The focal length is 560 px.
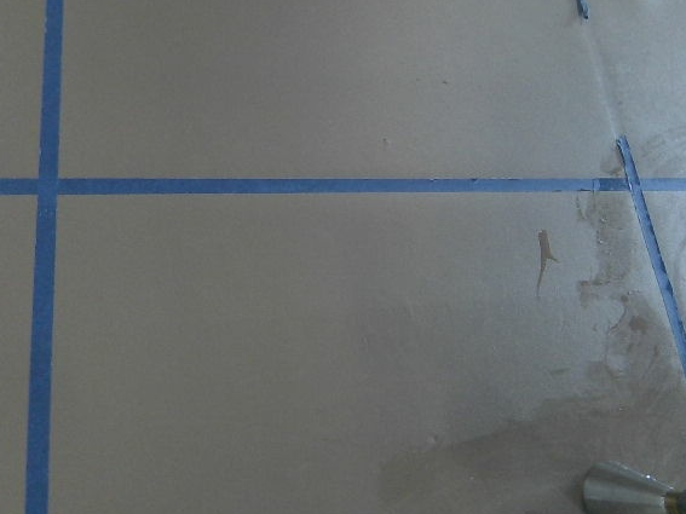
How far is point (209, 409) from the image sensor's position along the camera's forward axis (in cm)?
30.1

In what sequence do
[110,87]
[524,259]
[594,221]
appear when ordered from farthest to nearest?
[594,221] > [524,259] > [110,87]

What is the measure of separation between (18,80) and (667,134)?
46.6 cm

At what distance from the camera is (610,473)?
338mm

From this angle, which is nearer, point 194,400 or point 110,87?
point 194,400

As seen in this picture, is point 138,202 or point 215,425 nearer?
point 215,425

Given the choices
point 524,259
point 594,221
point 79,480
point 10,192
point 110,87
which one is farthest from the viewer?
point 594,221

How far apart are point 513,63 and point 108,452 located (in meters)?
0.380

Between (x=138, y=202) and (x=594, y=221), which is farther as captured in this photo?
(x=594, y=221)

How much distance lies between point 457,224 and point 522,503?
0.174 metres

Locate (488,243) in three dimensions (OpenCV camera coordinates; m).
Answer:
(0.097, -0.009, 0.377)

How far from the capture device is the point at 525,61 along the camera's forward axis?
0.435 meters

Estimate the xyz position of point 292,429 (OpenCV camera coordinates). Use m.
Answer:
(-0.028, 0.095, 0.309)

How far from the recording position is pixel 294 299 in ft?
1.085

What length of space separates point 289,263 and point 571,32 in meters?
0.312

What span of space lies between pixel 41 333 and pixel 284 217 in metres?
0.147

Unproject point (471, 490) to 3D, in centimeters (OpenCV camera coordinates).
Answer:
(7.3, 13.4, 32.4)

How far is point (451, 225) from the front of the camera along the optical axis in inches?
14.69

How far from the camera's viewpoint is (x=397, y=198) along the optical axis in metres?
0.369

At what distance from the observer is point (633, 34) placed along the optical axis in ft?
1.561

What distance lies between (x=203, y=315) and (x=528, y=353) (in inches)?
7.98

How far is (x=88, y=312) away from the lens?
0.299 metres

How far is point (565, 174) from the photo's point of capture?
411mm
